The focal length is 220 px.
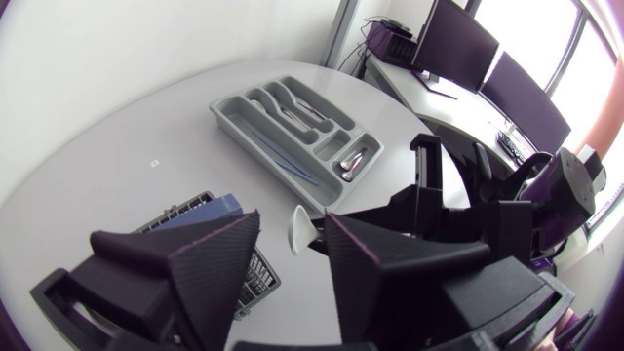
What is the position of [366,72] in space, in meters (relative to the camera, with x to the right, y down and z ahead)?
(0.439, -0.599, 1.410)

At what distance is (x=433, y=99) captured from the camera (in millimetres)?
1007

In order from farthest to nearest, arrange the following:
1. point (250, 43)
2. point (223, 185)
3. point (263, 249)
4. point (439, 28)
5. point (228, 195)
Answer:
point (439, 28) > point (250, 43) > point (223, 185) > point (263, 249) > point (228, 195)

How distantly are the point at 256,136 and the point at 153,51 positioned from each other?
40.4cm

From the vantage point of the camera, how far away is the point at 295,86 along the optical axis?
0.636 meters

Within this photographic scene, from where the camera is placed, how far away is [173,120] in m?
0.486

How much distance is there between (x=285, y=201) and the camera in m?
0.420

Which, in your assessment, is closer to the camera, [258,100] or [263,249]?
[263,249]

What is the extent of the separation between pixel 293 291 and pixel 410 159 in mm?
495

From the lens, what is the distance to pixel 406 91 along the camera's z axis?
95.6 centimetres

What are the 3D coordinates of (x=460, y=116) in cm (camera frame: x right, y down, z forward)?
(89.4, -24.1, 100.6)

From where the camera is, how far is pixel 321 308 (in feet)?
0.981

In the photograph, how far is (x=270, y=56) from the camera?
35.88 inches

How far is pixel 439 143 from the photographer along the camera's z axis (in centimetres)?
14.6

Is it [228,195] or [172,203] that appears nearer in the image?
[228,195]

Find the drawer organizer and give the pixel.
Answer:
(248, 132)

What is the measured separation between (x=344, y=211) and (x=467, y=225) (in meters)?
0.338

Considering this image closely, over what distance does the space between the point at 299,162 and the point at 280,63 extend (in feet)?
1.661
